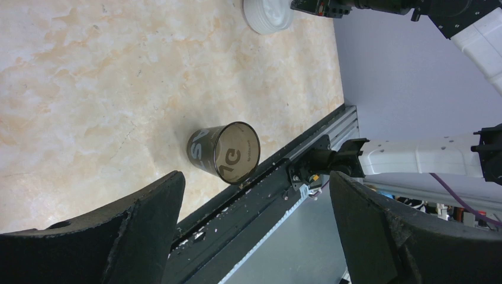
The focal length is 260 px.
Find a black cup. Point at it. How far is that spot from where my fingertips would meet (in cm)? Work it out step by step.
Where the fingertips would meet: pixel (255, 175), depth ≈ 14.9 cm
Black cup: pixel (231, 163), depth ≈ 41.5 cm
Ahead = object depth − fingertip depth = 41.5 − 14.9 = 26.6 cm
Right of the fingertips ≈ -3.9 cm
Down from the fingertips ≈ 1.4 cm
Distance = √(ahead² + right² + down²) = √(26.6² + (-3.9)² + 1.4²) = 26.9 cm
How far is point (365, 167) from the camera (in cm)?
53.2
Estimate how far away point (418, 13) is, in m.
0.326
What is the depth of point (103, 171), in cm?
32.0
